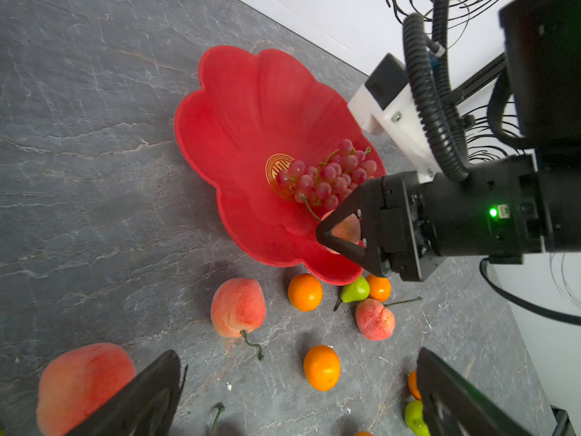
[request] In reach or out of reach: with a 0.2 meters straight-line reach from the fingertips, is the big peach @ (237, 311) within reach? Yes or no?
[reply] Yes.
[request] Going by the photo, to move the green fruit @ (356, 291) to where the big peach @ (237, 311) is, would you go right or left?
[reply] Left.
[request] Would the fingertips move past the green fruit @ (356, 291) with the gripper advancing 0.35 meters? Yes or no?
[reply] Yes.
